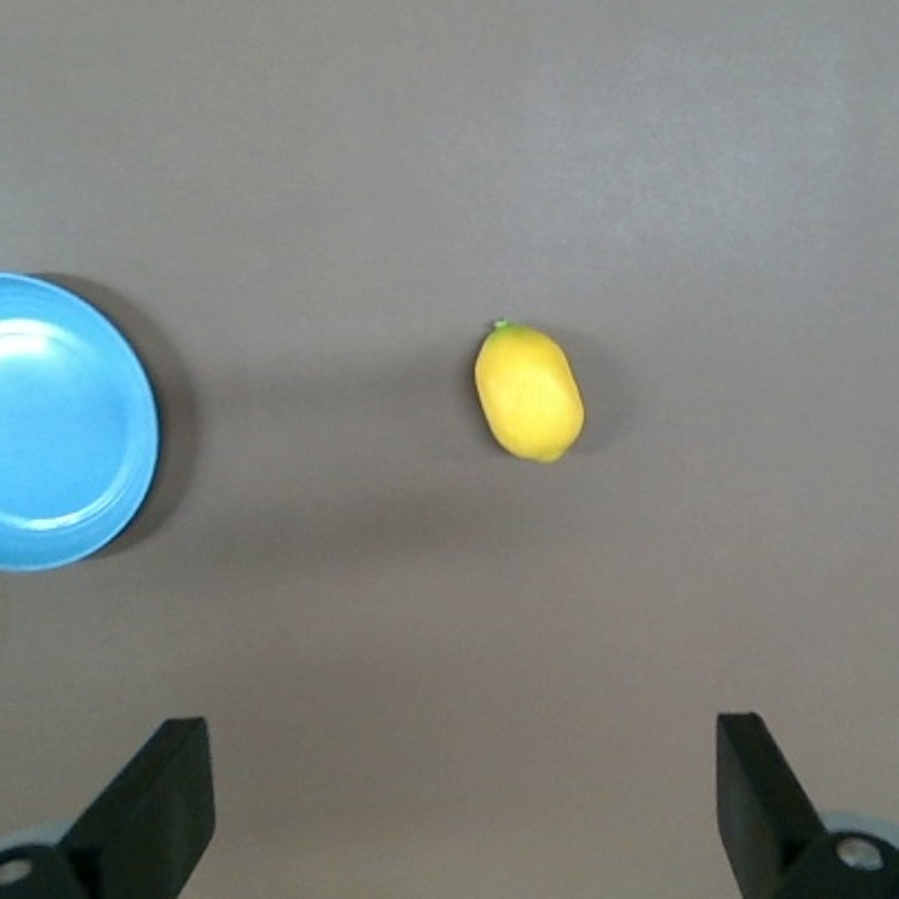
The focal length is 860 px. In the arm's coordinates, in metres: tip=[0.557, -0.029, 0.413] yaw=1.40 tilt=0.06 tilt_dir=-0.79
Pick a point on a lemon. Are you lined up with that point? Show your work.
Lemon: at (529, 394)
Going straight down, the gripper lands at: (520, 413)
Offset right in the image ≈ 0.006 m
Offset up in the image ≈ 0.012 m
Image right, in the arm's axes = (cos(yaw), sin(yaw)) = (cos(1.40), sin(1.40)) = (0.170, 0.985)
Image up, in the arm's axes = (-sin(yaw), cos(yaw)) = (-0.985, 0.170)
Move = offset right * image right + offset up * image up = 0.006 * (0.170, 0.985) + 0.012 * (-0.985, 0.170) = (-0.011, 0.008) m
Goal = tip + move = (0.557, -0.029) + (-0.011, 0.008) = (0.546, -0.021) m
Length of the move = sqrt((-0.011)^2 + 0.008^2) = 0.014 m
Lined up (within 0.02 m)? 0.014 < 0.02, so yes
